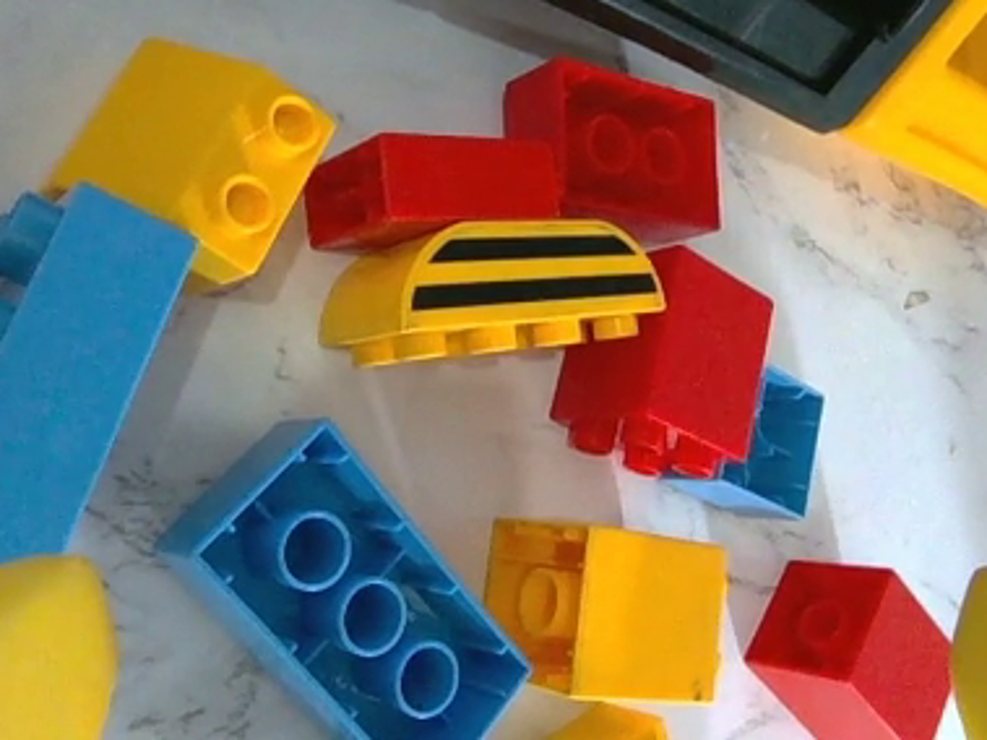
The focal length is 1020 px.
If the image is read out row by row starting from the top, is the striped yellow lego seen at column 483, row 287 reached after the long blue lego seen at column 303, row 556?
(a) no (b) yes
a
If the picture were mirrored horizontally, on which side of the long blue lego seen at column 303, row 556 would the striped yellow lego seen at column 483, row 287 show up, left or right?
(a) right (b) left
b
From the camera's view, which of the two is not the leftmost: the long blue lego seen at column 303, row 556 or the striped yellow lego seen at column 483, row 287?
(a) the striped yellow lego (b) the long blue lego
a
